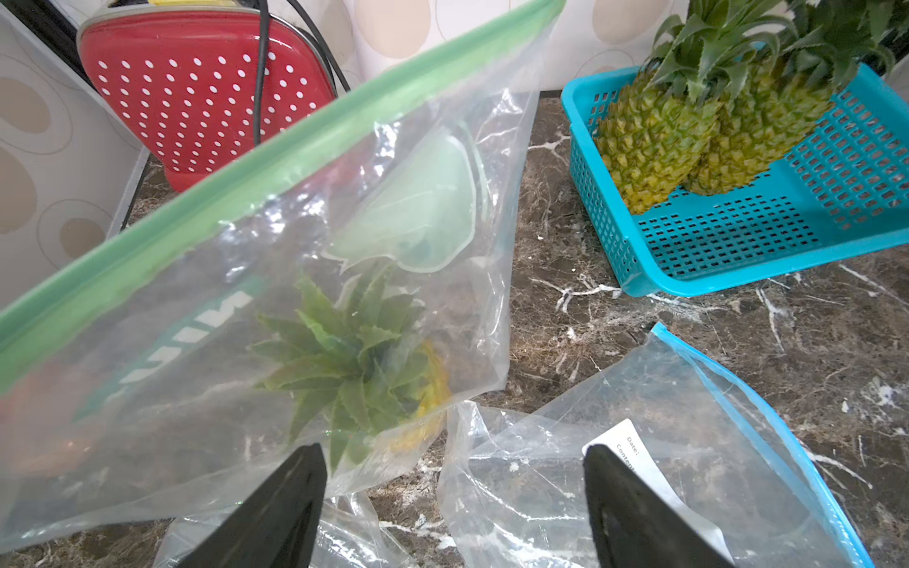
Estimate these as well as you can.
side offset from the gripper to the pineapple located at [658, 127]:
0.203 meters to the right.
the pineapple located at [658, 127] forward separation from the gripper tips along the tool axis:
0.279 meters.
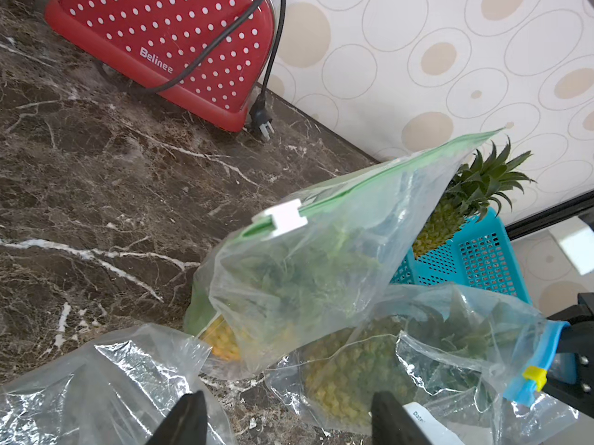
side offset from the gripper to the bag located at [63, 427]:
0.166 meters to the left.
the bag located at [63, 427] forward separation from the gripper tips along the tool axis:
0.085 meters.
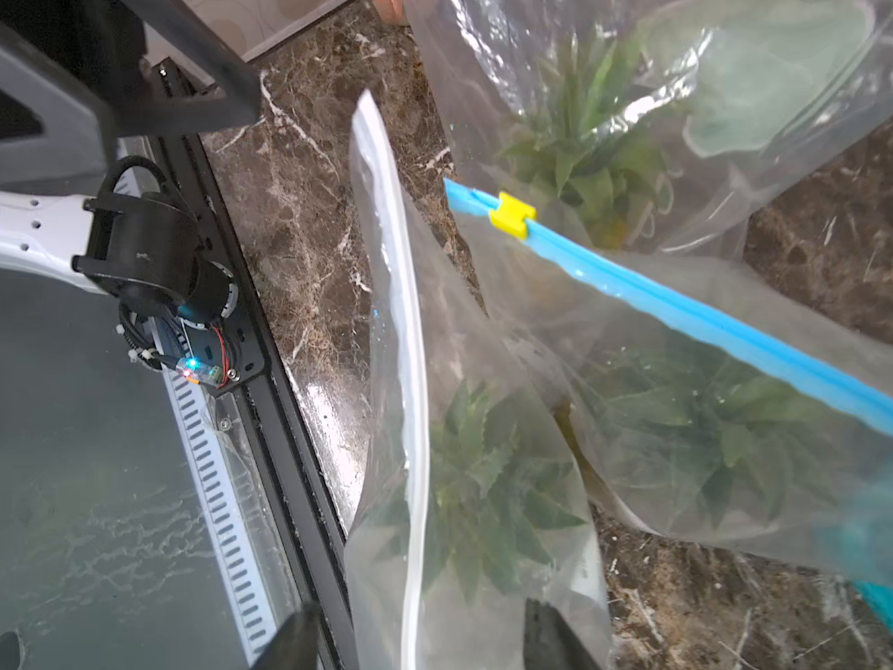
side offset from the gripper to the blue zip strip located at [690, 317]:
0.081 meters to the right.
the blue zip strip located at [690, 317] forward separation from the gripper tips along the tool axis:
0.069 meters.
